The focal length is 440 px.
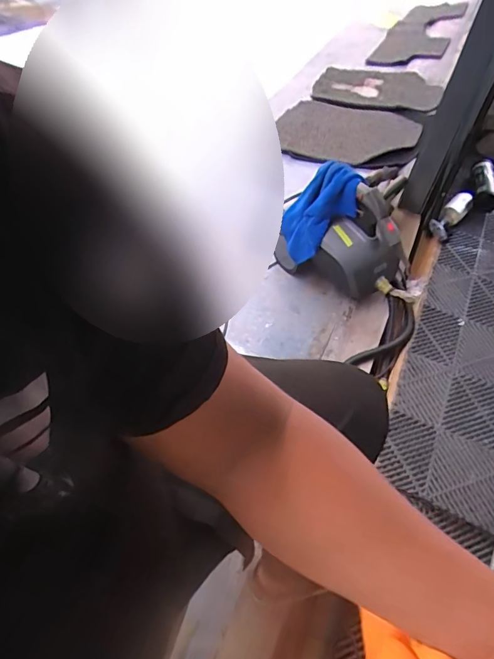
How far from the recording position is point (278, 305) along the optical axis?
1.382 m

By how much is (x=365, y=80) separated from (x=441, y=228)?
102.9 centimetres

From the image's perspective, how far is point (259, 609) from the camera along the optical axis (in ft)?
2.900

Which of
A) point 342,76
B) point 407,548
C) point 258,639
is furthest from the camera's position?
point 342,76

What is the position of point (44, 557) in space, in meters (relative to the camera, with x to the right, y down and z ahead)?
(-0.178, 0.200, 0.387)

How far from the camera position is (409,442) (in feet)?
3.603

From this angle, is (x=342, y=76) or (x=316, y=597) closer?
(x=316, y=597)

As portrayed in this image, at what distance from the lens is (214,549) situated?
0.467 meters

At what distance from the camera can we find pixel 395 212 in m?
1.597

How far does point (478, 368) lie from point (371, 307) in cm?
33.8

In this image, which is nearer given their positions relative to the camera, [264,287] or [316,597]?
[316,597]

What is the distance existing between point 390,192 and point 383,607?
1369 mm

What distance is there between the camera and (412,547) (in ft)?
1.050

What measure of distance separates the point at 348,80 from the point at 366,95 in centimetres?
15.2

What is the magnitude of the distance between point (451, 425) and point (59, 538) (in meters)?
1.016

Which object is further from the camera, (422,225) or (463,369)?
(422,225)

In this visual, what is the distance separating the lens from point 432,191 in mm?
1540

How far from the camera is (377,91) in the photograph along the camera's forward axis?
2040 mm

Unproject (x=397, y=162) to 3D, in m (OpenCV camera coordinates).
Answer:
(0.613, -0.679, 1.787)

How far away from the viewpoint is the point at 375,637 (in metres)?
0.414

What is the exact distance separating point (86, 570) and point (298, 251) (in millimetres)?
1073

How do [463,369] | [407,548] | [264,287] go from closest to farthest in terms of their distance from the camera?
[407,548] < [463,369] < [264,287]

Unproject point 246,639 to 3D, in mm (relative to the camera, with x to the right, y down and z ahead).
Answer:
(-1, 606, 861)
